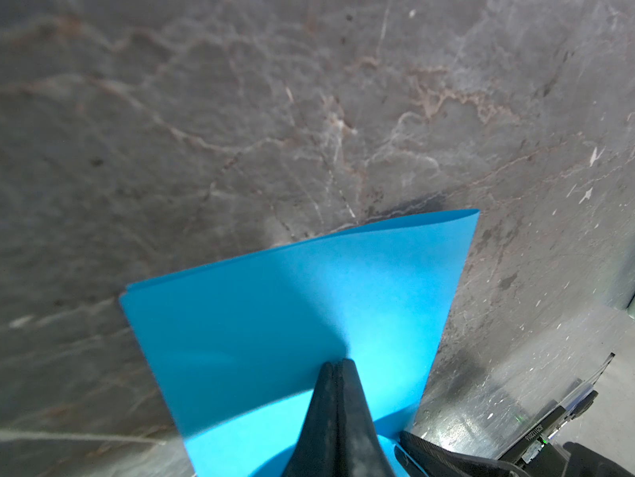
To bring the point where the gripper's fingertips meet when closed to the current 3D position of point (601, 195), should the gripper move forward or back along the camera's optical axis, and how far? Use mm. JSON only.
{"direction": "forward", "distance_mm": 46}

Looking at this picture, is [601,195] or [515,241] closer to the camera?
[515,241]

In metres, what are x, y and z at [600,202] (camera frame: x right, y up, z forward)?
(0.170, 0.020, 0.146)

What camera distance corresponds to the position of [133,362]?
2.53 inches

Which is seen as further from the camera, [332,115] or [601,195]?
[601,195]

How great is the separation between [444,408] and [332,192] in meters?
0.175

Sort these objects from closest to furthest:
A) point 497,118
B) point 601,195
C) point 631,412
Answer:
1. point 497,118
2. point 601,195
3. point 631,412

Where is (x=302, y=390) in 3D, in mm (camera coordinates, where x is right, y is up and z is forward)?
(-5, -48, 94)

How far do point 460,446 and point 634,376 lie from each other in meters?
0.583

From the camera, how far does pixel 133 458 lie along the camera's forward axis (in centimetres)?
7.7

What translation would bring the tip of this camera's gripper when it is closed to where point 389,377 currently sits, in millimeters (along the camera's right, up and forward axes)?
(25, -8, 17)

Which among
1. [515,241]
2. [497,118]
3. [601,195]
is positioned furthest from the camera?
[601,195]

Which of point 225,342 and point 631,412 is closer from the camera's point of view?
point 225,342

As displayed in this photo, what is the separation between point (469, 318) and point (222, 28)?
0.480 feet

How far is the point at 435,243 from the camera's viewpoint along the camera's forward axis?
0.086 metres

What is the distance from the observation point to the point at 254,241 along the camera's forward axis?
6.3 cm

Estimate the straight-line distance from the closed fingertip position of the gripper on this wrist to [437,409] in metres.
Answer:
0.112

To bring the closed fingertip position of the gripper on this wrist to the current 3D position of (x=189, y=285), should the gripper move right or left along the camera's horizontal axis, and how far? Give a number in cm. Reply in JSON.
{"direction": "left", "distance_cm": 3.4}

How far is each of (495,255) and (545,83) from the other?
0.066 meters

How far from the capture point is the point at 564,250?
152mm

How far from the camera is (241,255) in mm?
63

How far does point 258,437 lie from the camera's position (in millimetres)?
95

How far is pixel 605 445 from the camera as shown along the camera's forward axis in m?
0.556

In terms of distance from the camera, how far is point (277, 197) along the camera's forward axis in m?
0.061

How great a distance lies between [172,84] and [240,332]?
5.4cm

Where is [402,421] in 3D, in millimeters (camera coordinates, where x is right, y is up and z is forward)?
(45, -88, 139)

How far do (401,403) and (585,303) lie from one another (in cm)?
23.4
